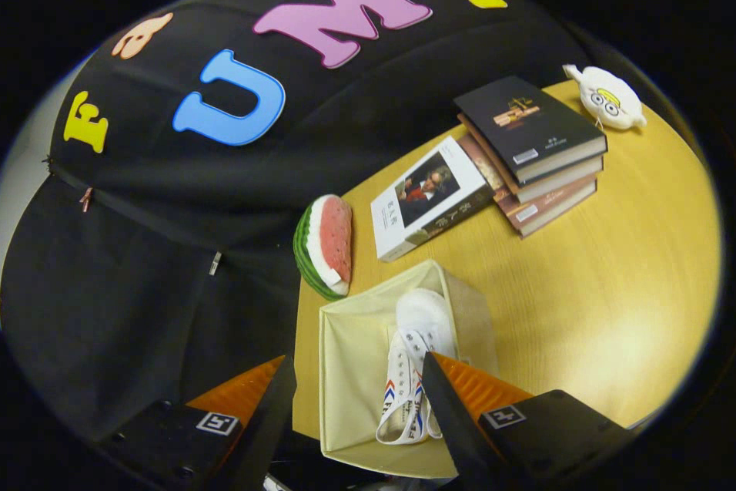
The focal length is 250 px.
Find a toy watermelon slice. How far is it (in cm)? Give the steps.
Pixel: (322, 236)
Edges: (293, 247), (350, 247)
Size in the image = 350 − 293 = 57 px
Actual size ≈ 14.4 cm
Distance = focal length × actual size ÷ size in the image = 250 × 14.4 ÷ 57 = 63.2 cm
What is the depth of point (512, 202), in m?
0.34
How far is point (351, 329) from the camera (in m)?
0.39
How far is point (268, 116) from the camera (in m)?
0.61
